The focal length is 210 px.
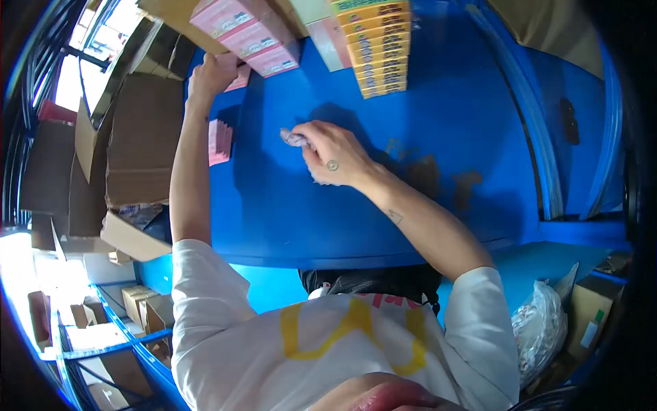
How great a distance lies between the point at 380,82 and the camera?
294 millimetres

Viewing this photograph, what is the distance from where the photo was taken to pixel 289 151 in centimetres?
36.9

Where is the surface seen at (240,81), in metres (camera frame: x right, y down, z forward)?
(-0.189, -0.273, 0.438)

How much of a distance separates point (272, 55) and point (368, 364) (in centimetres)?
50.3

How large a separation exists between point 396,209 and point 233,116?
40.1cm

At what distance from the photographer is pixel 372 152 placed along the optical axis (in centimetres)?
33.7

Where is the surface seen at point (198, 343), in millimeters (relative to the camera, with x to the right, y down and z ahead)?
(-130, 164, 158)

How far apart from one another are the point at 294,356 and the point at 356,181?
0.244 meters

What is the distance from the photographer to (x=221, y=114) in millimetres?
458

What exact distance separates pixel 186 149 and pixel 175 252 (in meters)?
0.153

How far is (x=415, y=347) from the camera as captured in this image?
0.186m

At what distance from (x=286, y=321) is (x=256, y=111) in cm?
40.5

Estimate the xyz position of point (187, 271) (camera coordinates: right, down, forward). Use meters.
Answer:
(-0.166, 0.099, 0.217)

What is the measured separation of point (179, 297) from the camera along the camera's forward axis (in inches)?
7.71

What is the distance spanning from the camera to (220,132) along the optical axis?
0.400m

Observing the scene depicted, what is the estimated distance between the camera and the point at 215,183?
0.439 meters

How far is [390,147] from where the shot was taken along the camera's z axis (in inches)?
12.85
